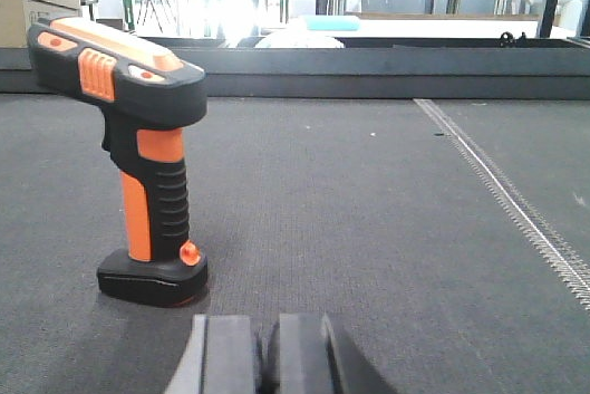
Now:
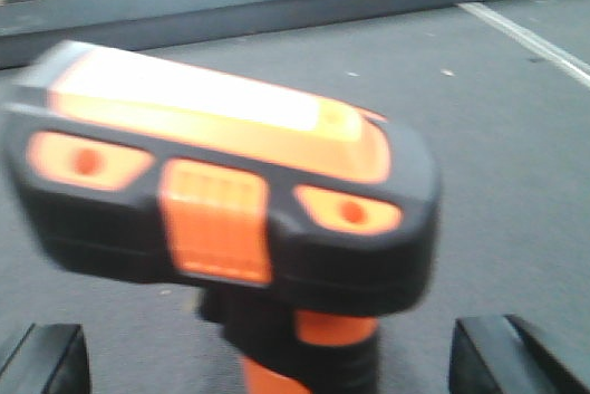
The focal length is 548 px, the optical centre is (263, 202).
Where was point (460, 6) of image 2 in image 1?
[414, 99]
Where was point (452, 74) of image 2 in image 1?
[375, 135]
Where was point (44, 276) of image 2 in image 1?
[51, 196]
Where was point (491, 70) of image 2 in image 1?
[404, 137]
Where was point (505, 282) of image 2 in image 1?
[327, 232]
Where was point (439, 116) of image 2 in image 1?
[350, 156]
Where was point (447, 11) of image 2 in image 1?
[402, 101]
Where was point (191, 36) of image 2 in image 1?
[206, 91]
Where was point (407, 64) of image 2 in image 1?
[350, 126]
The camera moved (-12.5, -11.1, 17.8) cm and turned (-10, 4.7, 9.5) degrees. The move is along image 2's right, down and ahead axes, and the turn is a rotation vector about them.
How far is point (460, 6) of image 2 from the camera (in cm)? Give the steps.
Match in image 1: (414, 99)
Lens distortion: small
Without the rotation = (414, 99) rotated by (10, -4.7, -9.5) degrees = (346, -22)
Disparity in x = 346 - 460 = -114 px
Pixels from centre = 346 - 263 = 83 px
Depth = (focal length · move right - pixels from centre · move ahead) / disparity = (548 · (-12.5) - 83 · 17.8) / (-114) = (-6850 - 1477.4) / (-114) = -8327.4 / (-114) = 73.0 cm
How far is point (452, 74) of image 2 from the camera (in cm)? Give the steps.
Match in image 1: (375, 135)
Lens distortion: small
Without the rotation = (375, 135) rotated by (10, -4.7, -9.5) degrees = (312, 22)
Disparity in x = 312 - 452 = -140 px
Pixels from centre = 312 - 263 = 49 px
Depth = (focal length · move right - pixels from centre · move ahead) / disparity = (548 · (-12.5) - 49 · 17.8) / (-140) = (-6850 - 872.2) / (-140) = -7722.2 / (-140) = 55.2 cm
